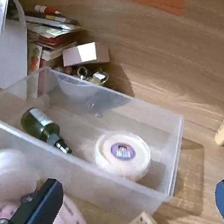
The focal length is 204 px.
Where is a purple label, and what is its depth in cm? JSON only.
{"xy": [122, 154], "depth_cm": 22.3}
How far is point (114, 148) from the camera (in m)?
0.23
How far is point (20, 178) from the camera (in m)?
0.18
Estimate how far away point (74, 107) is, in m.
0.34
